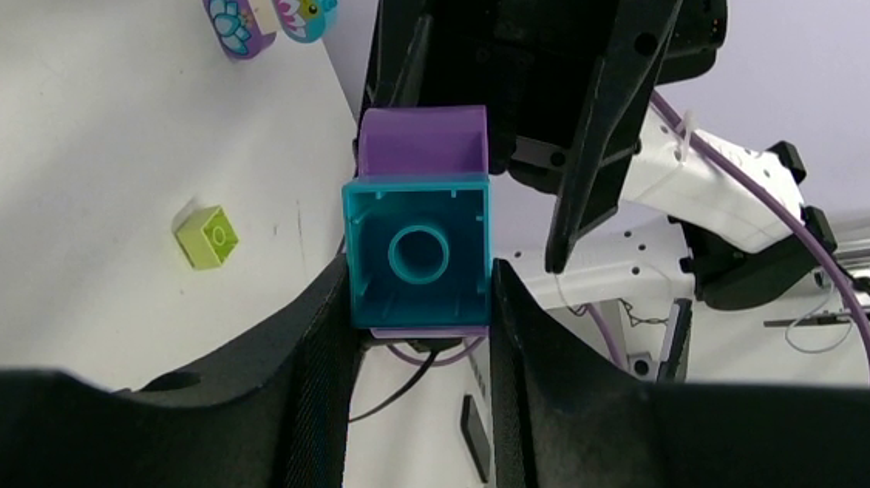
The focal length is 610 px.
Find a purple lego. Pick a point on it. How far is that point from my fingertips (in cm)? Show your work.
Where the fingertips would meet: at (425, 267), depth ~ 14.9 cm
Purple lego: at (442, 138), depth ~ 14.0 cm
Forward = object depth - fingertip depth = 14.0 - 14.9 = -0.9 cm
Right of the fingertips ~ 0.4 cm
Down from the fingertips ~ -3.1 cm
Distance = sqrt(forward**2 + right**2 + down**2) = sqrt((-0.9)**2 + 0.4**2 + (-3.1)**2) = 3.3 cm
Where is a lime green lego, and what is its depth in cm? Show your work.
Location: (209, 238)
Edges: (193, 212), (222, 263)
Size in the image = sqrt((222 - 193)**2 + (263 - 212)**2) = 59 px
Actual size ~ 4.1 cm
Distance = focal length * actual size / size in the image = 610 * 4.1 / 59 = 42.4 cm
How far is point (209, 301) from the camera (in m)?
0.424
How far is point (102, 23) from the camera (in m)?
0.374
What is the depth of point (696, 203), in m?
0.420
